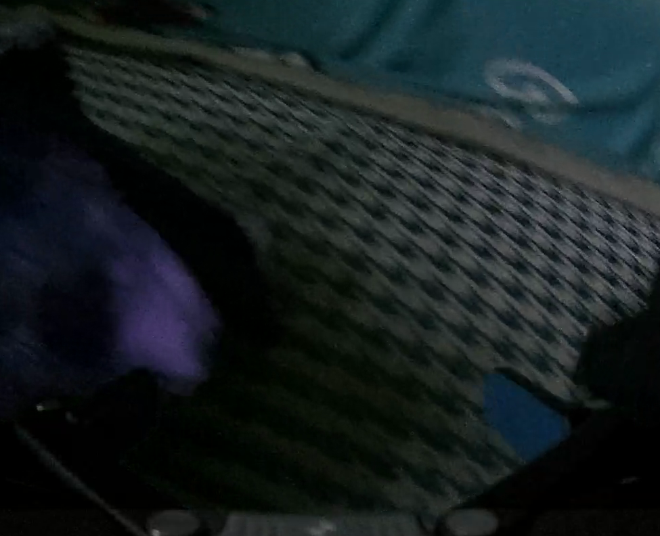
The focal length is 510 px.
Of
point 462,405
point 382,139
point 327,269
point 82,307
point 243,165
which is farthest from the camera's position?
point 382,139

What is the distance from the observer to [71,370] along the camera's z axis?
0.544 feet

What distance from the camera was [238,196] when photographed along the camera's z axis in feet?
1.02

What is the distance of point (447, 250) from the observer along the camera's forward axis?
0.31 metres

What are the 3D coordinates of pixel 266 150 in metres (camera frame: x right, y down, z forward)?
(-0.044, -0.082, 0.344)

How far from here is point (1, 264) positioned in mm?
183

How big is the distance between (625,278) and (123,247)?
0.33 m

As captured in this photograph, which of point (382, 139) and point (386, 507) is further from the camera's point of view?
point (382, 139)

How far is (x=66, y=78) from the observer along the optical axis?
0.25 metres

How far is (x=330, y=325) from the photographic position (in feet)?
0.88

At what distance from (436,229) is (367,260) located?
57 mm

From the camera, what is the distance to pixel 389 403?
0.805 feet

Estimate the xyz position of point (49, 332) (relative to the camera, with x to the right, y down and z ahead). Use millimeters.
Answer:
(-109, 26, 173)

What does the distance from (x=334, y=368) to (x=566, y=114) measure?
0.988ft

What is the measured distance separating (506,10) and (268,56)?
206 millimetres

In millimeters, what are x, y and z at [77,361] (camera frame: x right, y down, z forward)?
(-94, 36, 169)

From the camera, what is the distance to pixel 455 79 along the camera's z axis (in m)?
0.40

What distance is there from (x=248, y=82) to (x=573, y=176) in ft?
0.93

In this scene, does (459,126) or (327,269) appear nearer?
(327,269)

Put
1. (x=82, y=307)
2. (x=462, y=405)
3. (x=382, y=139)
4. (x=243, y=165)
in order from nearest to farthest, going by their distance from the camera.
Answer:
(x=82, y=307) < (x=462, y=405) < (x=243, y=165) < (x=382, y=139)

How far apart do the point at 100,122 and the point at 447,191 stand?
26.0 cm

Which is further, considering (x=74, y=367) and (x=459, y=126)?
(x=459, y=126)

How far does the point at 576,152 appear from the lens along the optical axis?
390mm
